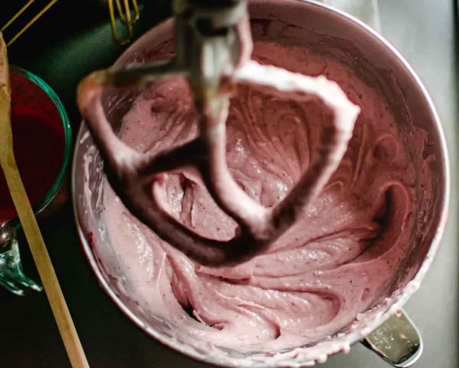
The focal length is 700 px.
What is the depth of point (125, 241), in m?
0.456
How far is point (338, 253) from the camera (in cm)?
47.6
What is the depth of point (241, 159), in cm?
50.4
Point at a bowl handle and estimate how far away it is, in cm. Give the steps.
Position in the image: (396, 341)
Opposite edges: (371, 332), (422, 350)
Size in pixels = sqrt((422 - 371)^2 + (350 - 332)^2) = 54 px
Physical size ≈ 3.2 cm
Distance = focal length * physical size / size in pixels = 700 * 3.2 / 54 = 41.5 cm
